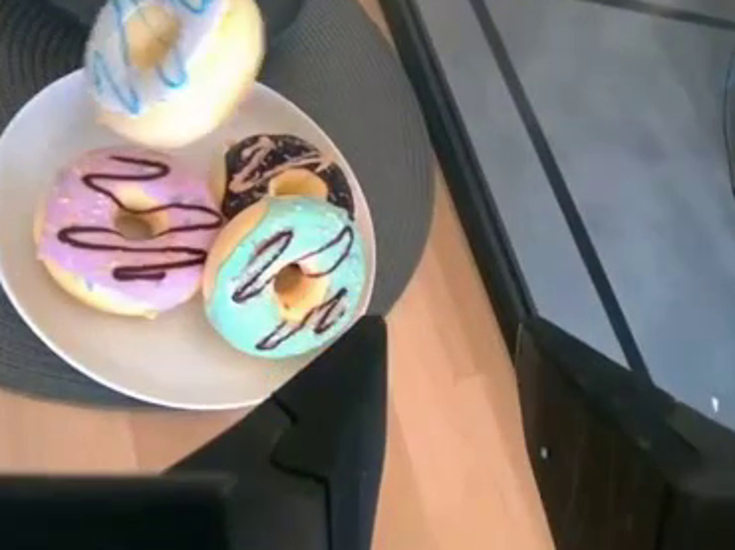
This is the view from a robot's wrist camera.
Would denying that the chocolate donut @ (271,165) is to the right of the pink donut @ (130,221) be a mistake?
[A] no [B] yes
[B] yes
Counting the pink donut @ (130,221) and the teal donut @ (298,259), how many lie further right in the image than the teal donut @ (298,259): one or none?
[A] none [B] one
[A] none
